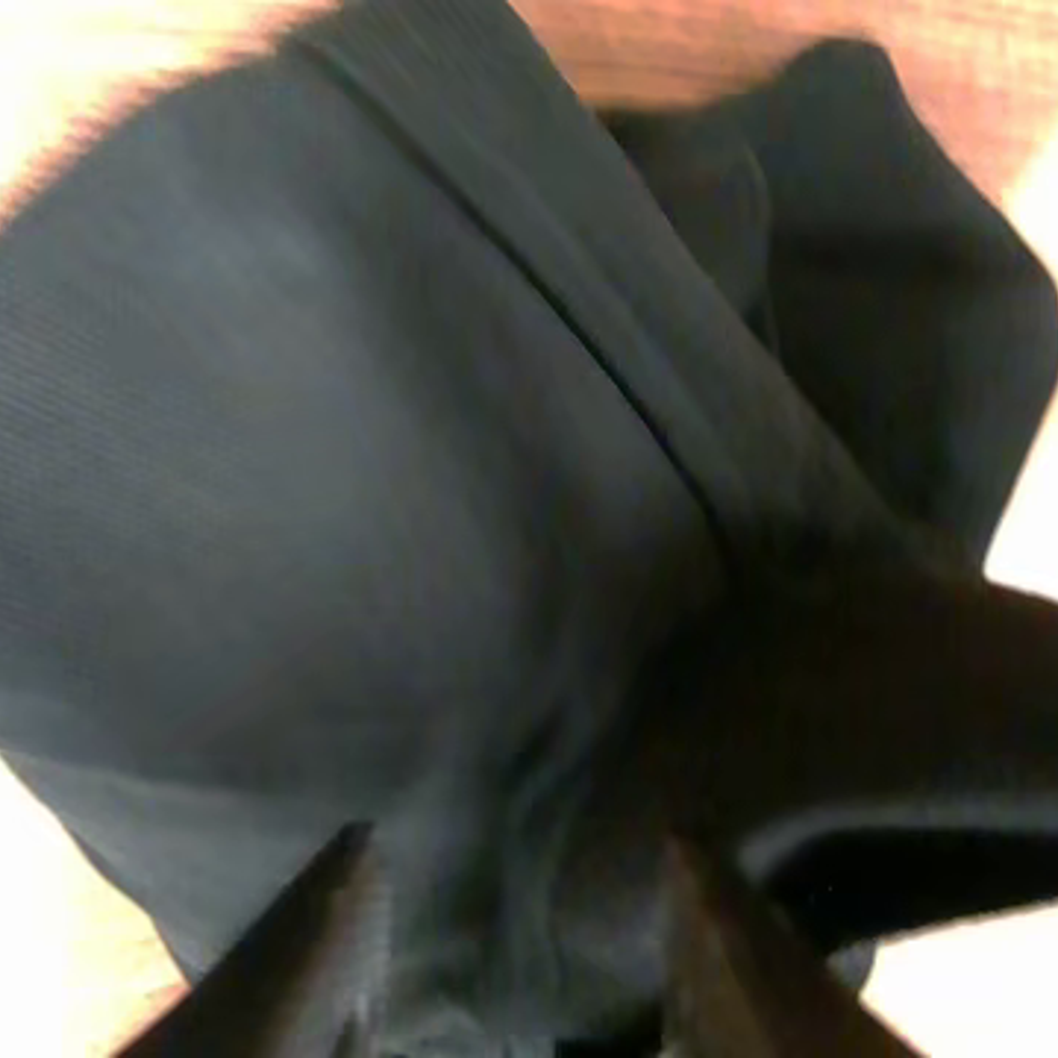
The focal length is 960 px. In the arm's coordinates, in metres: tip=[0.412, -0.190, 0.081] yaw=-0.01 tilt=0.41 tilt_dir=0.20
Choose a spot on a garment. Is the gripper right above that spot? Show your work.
Garment: at (424, 459)
Where the gripper would land: (357, 587)
Gap right in the image ~ 0.012 m
Gap up in the image ~ 0.020 m
Image right, in the arm's axes = (cos(yaw), sin(yaw)) = (cos(-0.01), sin(-0.01)) = (1.000, -0.010)
Image up, in the arm's axes = (-sin(yaw), cos(yaw)) = (0.010, 1.000)
Move = gap right * image right + gap up * image up = 0.012 * (1.000, -0.010) + 0.020 * (0.010, 1.000) = (0.012, 0.020) m
Target = tip + move = (0.412, -0.190) + (0.012, 0.020) = (0.424, -0.170) m
Length of the move = sqrt(0.012**2 + 0.020**2) = 0.023 m
Lined up (within 0.02 m)? 0.023 >= 0.02, so no
